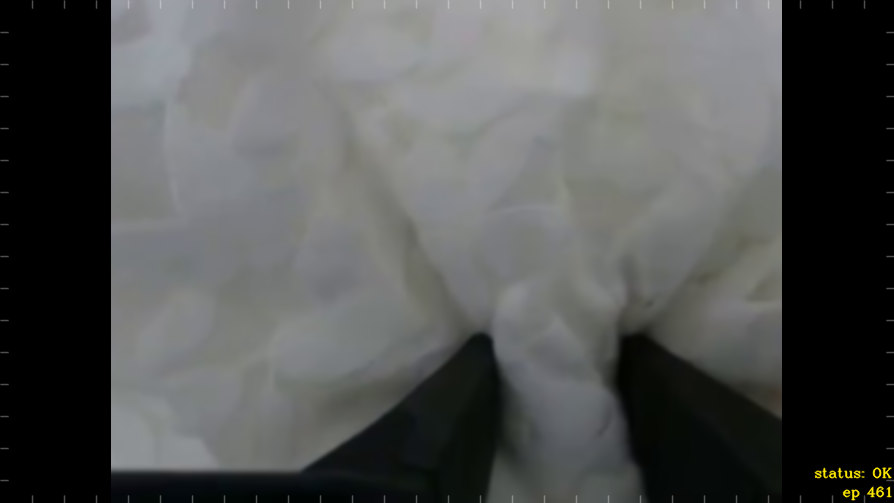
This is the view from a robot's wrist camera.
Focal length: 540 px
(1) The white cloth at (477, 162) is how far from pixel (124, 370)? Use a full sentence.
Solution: Going straight from pixel (124, 370) to the white cloth at (477, 162) covers 9.7 centimetres.
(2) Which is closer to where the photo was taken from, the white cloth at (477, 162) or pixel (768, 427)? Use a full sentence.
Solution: Of the white cloth at (477, 162) and pixel (768, 427), the lower depth value goes to pixel (768, 427).
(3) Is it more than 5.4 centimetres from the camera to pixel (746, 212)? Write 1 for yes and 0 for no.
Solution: 1
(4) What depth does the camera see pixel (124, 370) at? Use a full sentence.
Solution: Pixel (124, 370) appears at a camera distance of 13.5 centimetres.
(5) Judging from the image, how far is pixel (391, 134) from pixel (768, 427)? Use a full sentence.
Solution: From pixel (391, 134) to pixel (768, 427) it is 9.2 centimetres.
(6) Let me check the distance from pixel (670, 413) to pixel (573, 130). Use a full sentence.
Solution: The vector from pixel (670, 413) to pixel (573, 130) has a length of 5.9 centimetres.
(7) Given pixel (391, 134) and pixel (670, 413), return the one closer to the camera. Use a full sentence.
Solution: Of pixel (391, 134) and pixel (670, 413), nearest the camera position is pixel (670, 413).
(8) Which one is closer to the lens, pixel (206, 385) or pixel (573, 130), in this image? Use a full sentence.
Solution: In this photo, of pixel (206, 385) and pixel (573, 130), the one closer to the camera is pixel (573, 130).
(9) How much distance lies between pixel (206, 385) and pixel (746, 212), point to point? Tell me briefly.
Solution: Straight-line distance, pixel (206, 385) to pixel (746, 212): 12.6 centimetres.
